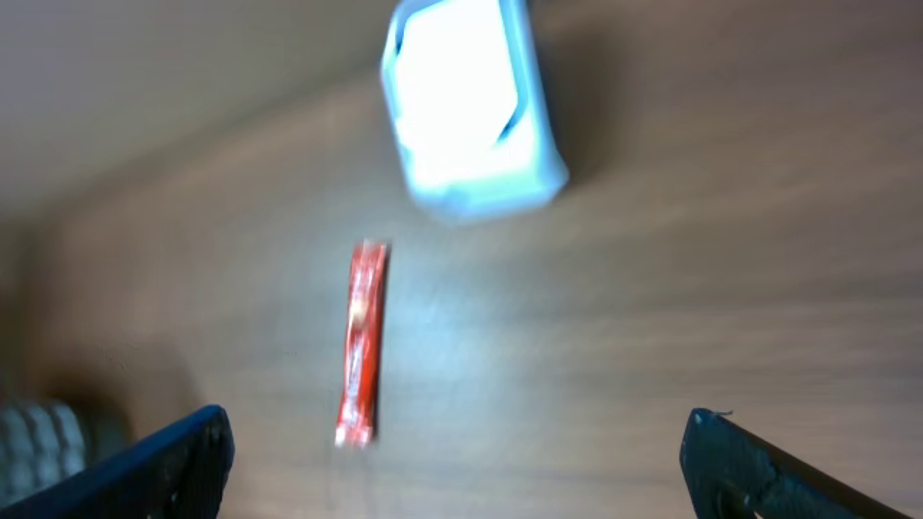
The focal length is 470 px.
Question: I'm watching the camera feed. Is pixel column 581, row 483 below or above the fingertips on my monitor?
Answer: below

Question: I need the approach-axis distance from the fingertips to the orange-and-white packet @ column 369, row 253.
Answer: 0.289 metres

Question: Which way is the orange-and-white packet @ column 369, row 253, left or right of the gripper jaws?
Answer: left

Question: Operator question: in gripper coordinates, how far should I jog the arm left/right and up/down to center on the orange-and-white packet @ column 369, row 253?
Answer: 0.076 metres left, then 0.089 metres down

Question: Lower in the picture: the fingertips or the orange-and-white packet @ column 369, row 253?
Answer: the fingertips

